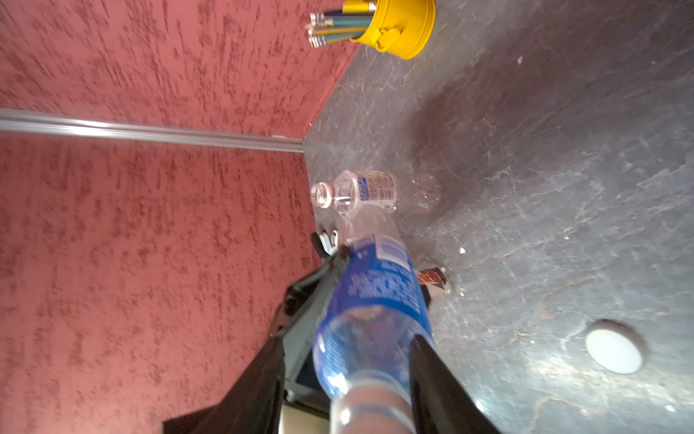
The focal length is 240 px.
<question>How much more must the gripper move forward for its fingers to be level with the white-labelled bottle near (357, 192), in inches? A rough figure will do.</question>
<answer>Something like 9 in.</answer>
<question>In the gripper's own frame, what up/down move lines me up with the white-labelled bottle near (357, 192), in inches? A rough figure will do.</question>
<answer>The up/down move of the end effector in its own frame that lines it up with the white-labelled bottle near (357, 192) is 1 in down.</answer>
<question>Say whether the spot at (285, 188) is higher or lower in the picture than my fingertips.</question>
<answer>The spot at (285, 188) is higher in the picture.</answer>
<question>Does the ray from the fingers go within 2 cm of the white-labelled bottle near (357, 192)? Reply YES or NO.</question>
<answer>NO</answer>
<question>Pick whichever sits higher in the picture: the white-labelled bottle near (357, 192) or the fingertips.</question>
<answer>In the picture, the white-labelled bottle near (357, 192) appears higher than the fingertips.</answer>
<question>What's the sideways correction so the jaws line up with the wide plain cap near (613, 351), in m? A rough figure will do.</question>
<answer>Roughly 0.26 m right for the wide plain cap near (613, 351).</answer>
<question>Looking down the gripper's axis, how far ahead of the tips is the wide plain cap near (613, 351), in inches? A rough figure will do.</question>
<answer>Roughly 4 in.</answer>
